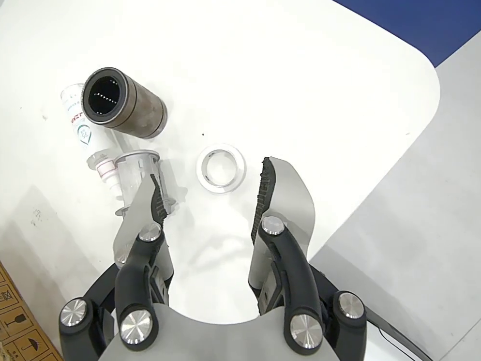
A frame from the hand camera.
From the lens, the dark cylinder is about 19.2 cm away.
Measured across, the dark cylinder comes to 4.8 cm.
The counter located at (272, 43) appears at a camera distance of 23.1 cm.
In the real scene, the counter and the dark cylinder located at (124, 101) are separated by 15.4 cm, point to point.
